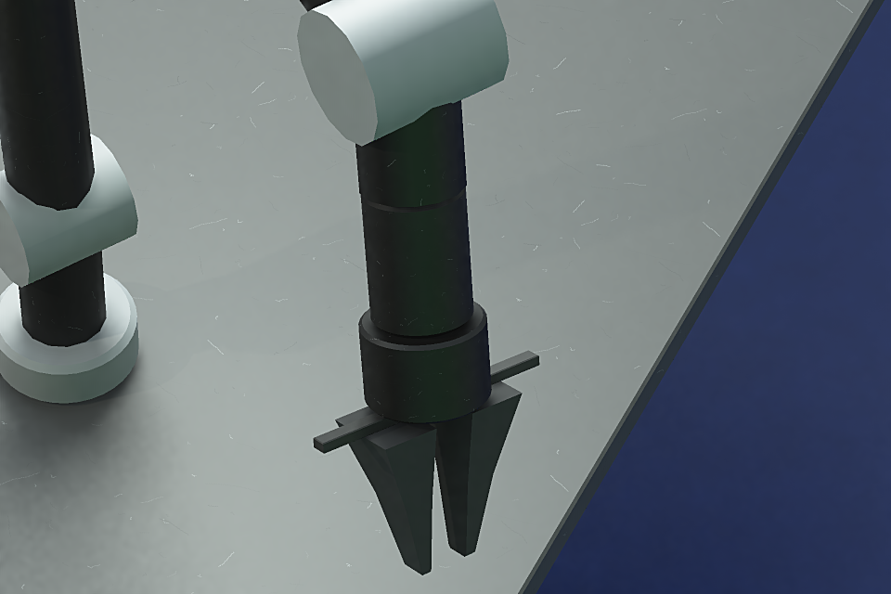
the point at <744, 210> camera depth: 2.16 metres
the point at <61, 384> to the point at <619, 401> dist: 0.34 metres
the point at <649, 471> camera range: 3.08 metres
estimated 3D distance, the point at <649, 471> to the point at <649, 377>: 1.02 metres
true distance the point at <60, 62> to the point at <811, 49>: 0.62 metres
